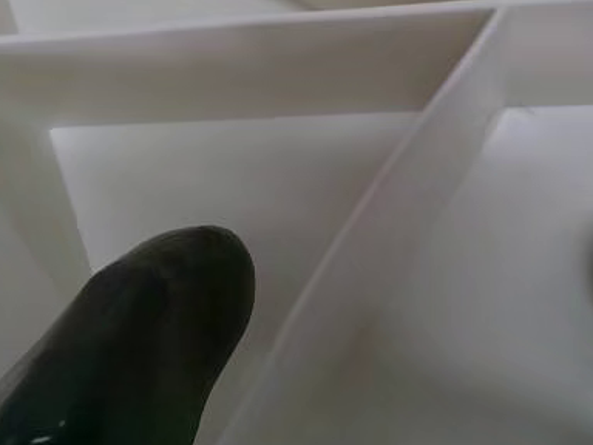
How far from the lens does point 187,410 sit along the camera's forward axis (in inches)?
3.28

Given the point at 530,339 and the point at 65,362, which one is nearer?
the point at 65,362

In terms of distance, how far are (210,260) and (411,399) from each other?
0.132 feet

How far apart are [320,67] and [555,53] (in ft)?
0.13

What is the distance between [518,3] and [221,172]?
6.2cm

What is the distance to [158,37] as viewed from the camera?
0.11 metres

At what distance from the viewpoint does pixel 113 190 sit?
0.13m

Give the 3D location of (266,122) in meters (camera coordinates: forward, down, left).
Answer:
(0.121, -0.019, 0.005)

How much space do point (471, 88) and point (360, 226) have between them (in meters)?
0.03

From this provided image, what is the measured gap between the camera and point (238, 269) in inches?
3.72

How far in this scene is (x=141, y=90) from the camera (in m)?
0.12

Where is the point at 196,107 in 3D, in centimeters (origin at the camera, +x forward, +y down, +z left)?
(12.2, -2.2, 1.9)

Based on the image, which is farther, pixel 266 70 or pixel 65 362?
pixel 266 70

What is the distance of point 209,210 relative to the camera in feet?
0.40

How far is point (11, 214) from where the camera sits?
0.12m

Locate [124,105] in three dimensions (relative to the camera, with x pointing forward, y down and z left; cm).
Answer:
(12.5, -2.3, 3.3)

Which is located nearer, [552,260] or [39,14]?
[552,260]

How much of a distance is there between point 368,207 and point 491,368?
3.4 cm

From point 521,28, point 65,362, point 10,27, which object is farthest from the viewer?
point 10,27

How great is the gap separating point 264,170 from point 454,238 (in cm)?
3.8

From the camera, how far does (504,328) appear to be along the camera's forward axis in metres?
0.10

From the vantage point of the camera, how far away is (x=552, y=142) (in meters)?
0.11

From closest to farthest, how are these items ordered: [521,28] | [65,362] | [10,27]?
[65,362] → [521,28] → [10,27]
